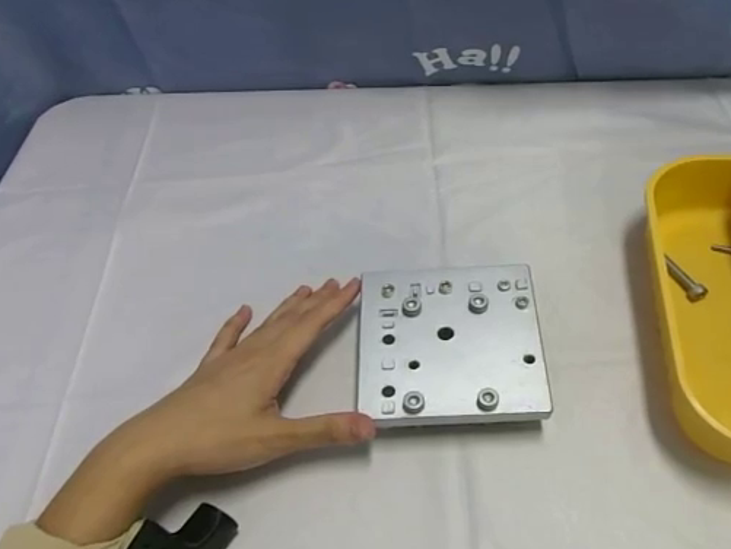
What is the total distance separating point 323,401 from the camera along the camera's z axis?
46.5cm

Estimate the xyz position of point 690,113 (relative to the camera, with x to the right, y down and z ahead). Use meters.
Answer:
(0.302, -0.165, 0.615)

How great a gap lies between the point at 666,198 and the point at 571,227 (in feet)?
0.254

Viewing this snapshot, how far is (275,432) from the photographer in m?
0.427

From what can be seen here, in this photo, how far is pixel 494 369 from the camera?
44.2 centimetres

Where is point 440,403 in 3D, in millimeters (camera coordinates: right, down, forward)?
(47, 87, 435)

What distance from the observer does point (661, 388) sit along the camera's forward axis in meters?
0.453

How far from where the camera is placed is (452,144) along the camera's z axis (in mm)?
625

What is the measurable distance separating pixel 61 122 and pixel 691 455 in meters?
0.628

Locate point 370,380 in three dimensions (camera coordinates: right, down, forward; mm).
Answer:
(4, 74, 453)

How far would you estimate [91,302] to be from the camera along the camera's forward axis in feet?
1.830

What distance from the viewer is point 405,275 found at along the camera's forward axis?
48.9 cm

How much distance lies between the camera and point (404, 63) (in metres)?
0.646

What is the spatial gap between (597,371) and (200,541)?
27.2 centimetres

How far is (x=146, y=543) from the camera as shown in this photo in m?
0.407
